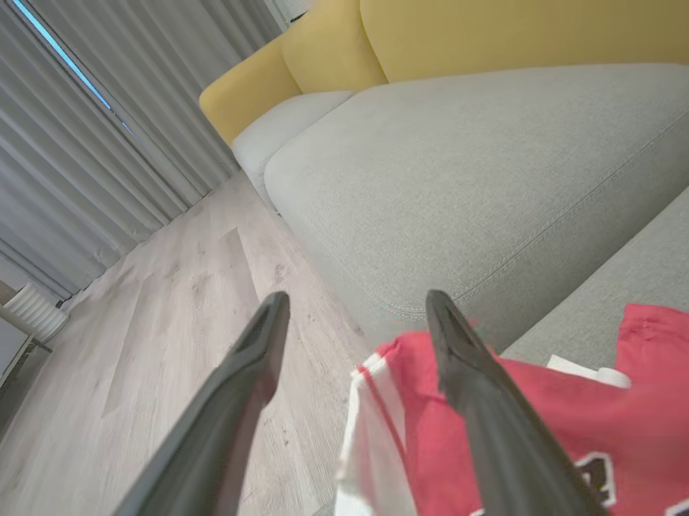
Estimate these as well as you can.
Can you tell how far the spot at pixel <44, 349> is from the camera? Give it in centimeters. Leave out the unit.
231.4

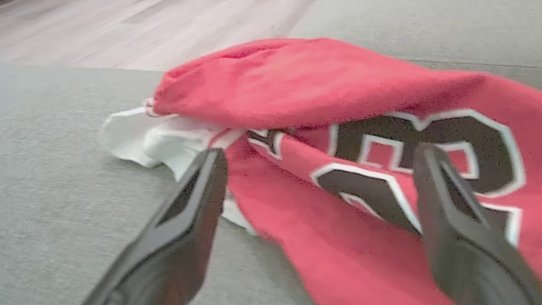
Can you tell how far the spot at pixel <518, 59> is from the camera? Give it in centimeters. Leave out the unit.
48.0

